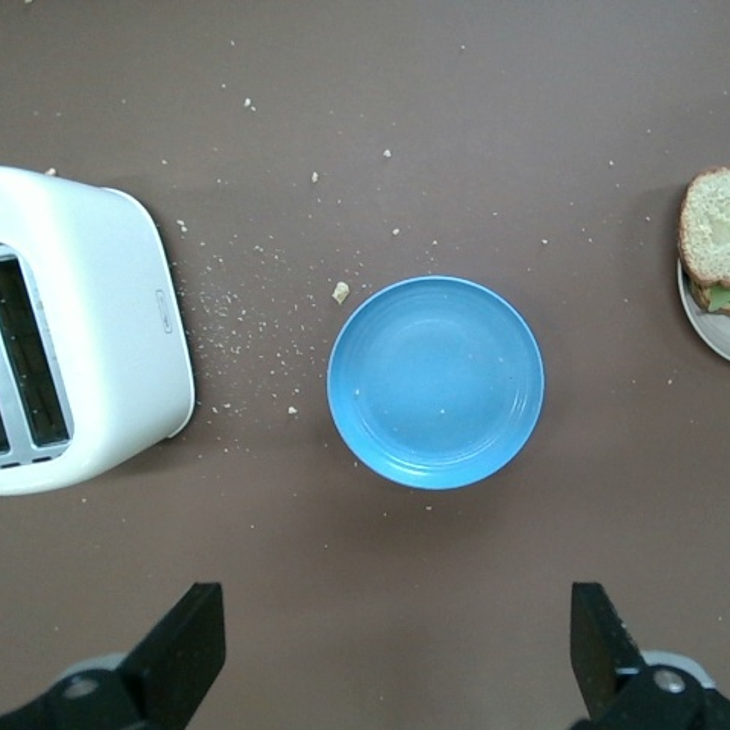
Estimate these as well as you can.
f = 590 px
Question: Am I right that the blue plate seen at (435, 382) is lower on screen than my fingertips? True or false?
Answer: false

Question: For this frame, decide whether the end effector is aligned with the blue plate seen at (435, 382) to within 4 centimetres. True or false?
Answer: true

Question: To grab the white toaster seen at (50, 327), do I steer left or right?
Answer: left

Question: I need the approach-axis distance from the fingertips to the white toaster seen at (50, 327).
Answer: about 22.7 centimetres

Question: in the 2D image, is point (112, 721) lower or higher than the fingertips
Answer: lower

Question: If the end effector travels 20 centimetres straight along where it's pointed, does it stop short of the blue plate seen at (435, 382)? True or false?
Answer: true

